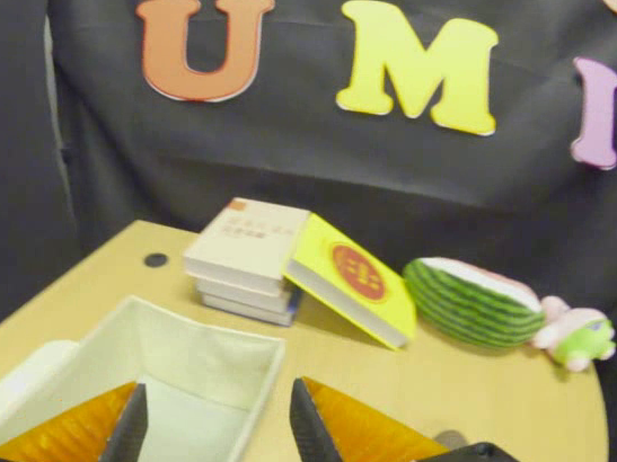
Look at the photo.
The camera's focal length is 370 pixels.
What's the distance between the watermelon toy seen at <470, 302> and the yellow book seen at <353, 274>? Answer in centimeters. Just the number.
22.0
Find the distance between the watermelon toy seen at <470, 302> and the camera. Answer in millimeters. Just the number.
595
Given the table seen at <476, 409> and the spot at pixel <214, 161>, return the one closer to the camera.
table seen at <476, 409>
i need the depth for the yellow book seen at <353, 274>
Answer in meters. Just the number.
0.630
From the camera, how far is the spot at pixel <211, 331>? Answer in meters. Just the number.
0.356
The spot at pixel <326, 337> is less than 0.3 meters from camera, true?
No.
